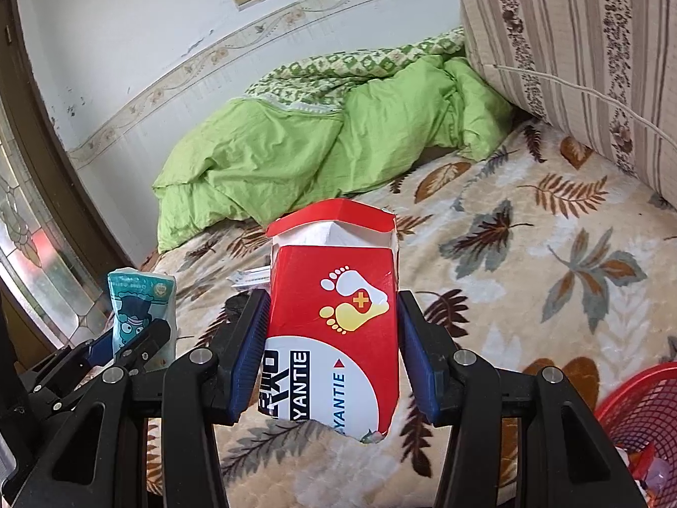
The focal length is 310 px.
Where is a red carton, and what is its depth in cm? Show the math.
Location: (331, 343)
Edge pixels: (269, 316), (396, 322)
Size in pixels = sqrt((396 - 269)^2 + (322 - 316)^2) = 127 px
Actual size ≈ 4.3 cm
Depth = focal length * actual size / size in pixels = 310 * 4.3 / 127 = 10.5 cm
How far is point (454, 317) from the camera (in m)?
0.33
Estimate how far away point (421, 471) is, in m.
0.20
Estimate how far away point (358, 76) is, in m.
0.87
